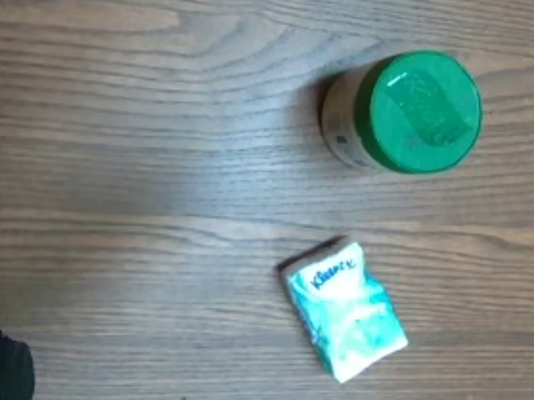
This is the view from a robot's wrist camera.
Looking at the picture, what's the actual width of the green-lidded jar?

Approx. 6.1 centimeters

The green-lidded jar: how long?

Approx. 9.3 centimeters

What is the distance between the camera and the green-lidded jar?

Approx. 32.1 centimeters

